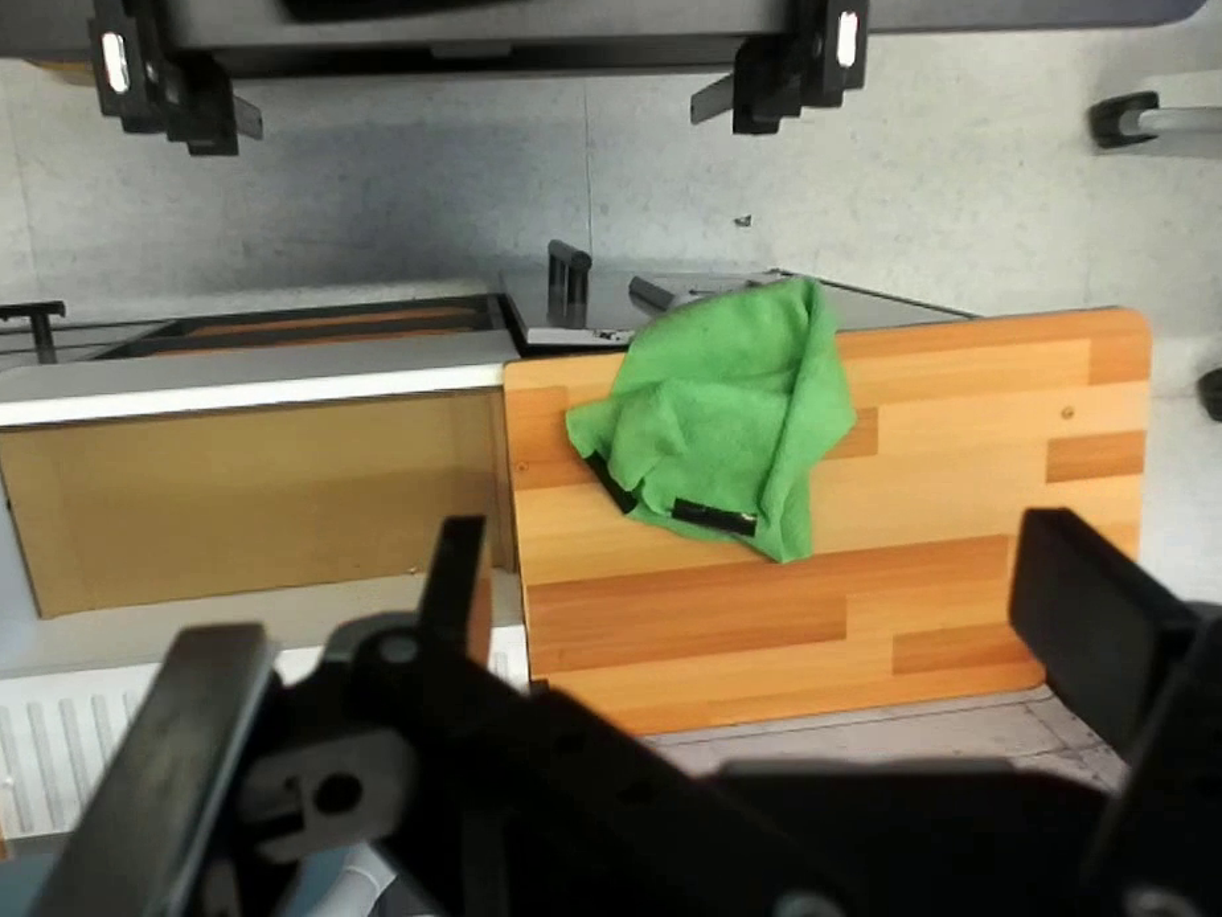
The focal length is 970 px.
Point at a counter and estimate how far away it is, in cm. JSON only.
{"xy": [976, 442], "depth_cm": 59.3}
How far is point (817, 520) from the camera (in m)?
0.595
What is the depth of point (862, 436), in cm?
58.5
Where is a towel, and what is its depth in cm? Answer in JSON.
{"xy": [725, 406], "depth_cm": 54.0}
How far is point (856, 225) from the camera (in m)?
1.135
